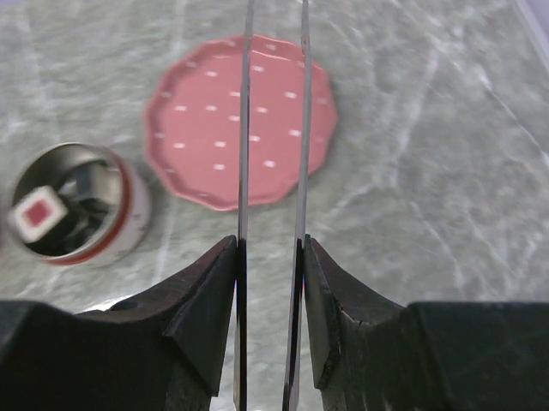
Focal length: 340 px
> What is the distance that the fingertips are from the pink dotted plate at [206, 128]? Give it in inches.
9.3
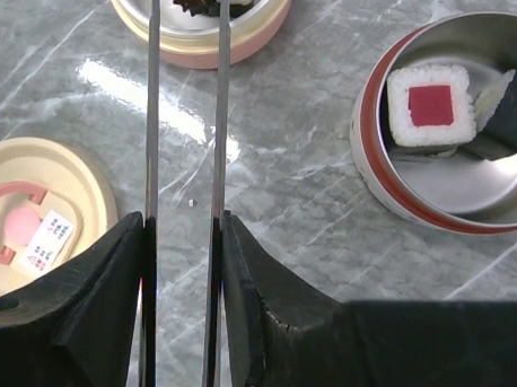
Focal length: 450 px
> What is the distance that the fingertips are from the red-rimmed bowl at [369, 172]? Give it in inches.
5.5
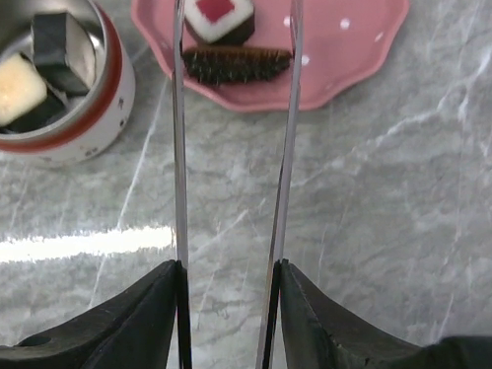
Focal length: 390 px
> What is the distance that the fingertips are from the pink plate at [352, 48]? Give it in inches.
8.3
